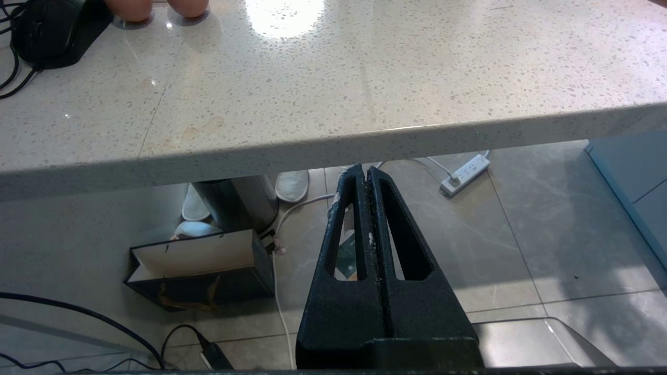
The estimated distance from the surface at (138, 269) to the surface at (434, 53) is eighty-six centimetres.
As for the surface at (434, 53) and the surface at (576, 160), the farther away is the surface at (576, 160).
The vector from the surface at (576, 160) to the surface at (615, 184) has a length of fifteen centimetres.
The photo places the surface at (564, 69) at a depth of thirty centimetres.
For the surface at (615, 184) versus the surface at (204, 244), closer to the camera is the surface at (204, 244).
